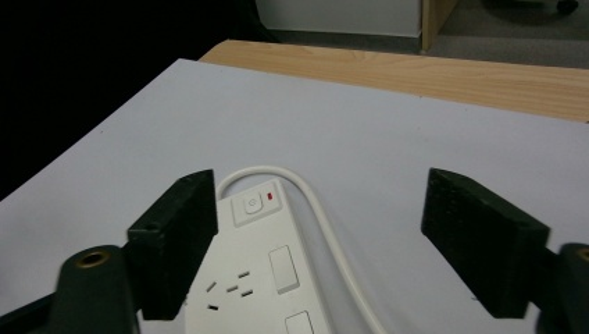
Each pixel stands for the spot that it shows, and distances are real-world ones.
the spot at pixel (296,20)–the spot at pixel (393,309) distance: 62.8 inches
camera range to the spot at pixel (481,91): 11.9 inches
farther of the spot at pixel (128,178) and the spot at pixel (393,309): the spot at pixel (128,178)
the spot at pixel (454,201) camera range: 3.4 inches
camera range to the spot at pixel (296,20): 60.6 inches
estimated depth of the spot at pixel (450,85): 12.6 inches
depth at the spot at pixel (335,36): 57.8 inches
